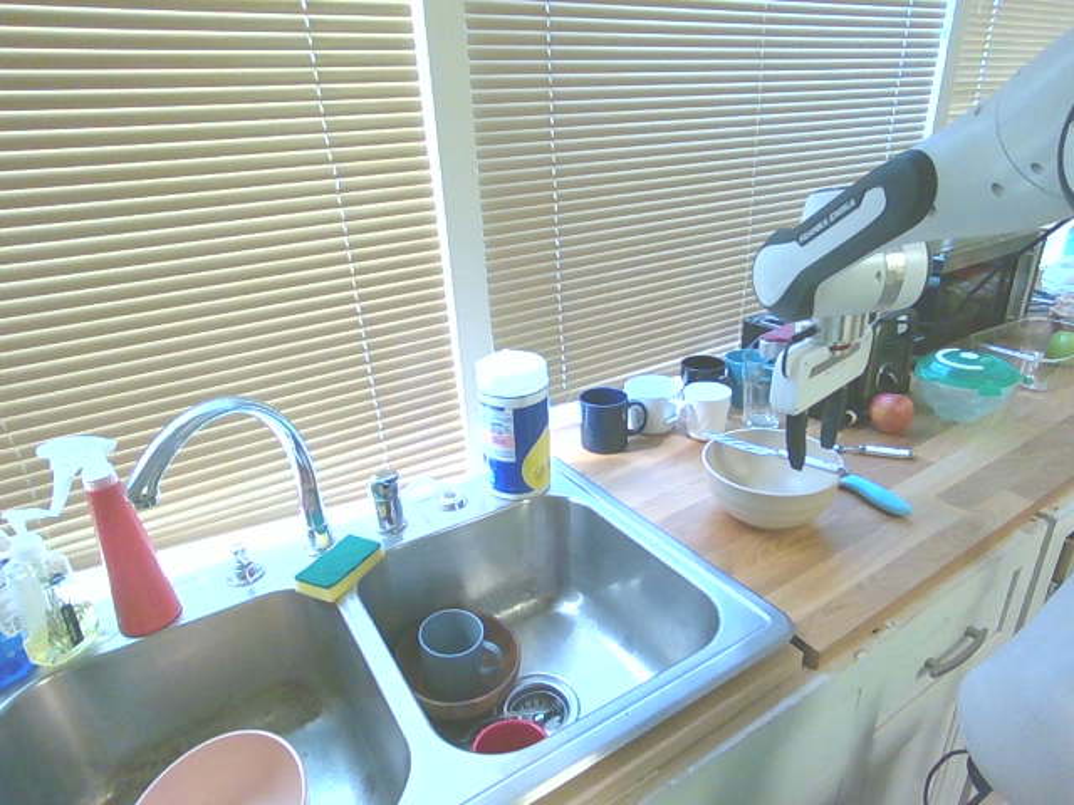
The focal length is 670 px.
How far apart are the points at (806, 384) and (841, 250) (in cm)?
24.3
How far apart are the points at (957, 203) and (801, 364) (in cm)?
29.7
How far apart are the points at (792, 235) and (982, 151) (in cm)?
19.3
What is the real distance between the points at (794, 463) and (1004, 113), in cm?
50.2
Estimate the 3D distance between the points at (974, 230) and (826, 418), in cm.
43.1
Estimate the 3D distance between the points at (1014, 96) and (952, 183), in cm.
6.8
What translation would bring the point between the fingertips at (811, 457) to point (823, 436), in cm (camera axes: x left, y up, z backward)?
-2.6, 2.6, -2.3
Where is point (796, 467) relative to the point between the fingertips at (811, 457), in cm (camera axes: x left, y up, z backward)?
3.3, -1.1, 3.2
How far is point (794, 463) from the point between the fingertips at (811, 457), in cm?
4.9
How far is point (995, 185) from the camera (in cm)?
47.7
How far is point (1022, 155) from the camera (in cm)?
44.6
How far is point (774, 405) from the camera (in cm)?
80.8
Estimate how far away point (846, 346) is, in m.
0.82
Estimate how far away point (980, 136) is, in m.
0.48
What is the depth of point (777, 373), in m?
0.80
